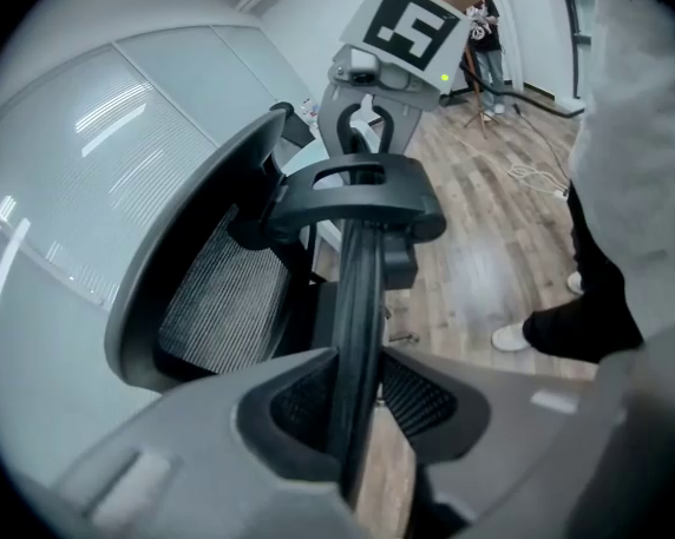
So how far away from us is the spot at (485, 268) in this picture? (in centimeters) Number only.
87.1
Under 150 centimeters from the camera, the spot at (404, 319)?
yes
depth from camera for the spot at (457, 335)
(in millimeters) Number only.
821
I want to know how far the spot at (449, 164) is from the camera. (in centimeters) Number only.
135.5
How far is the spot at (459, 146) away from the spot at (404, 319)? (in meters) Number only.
1.817
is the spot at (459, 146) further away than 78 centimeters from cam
yes
